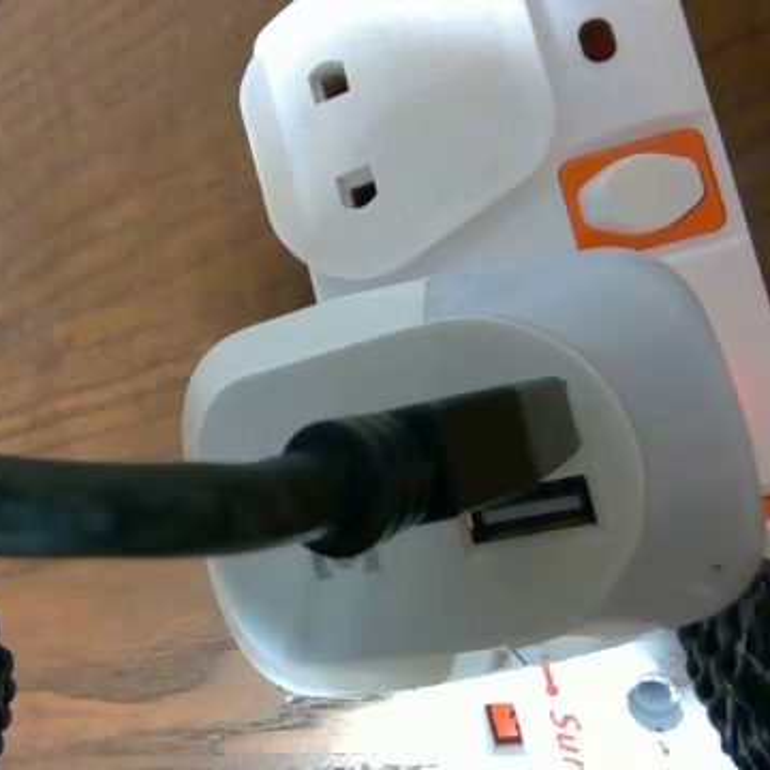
With a tolerance of 2 centimetres, is the gripper pointed at the orange switch at x=505, y=730? (yes/no) -> no
Fingertips: closer than 7 centimetres to the white adapter at x=634, y=557? (yes/no) -> yes
